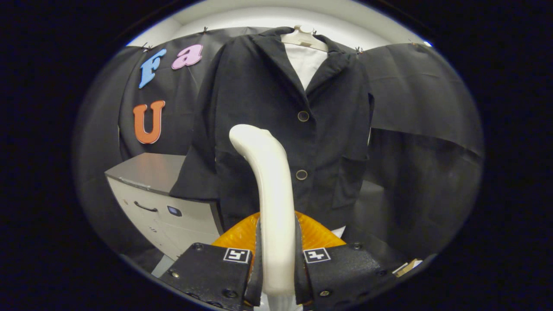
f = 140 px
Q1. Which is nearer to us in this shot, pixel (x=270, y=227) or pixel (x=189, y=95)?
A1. pixel (x=270, y=227)

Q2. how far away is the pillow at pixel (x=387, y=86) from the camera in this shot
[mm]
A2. There isn't a pillow in this view.

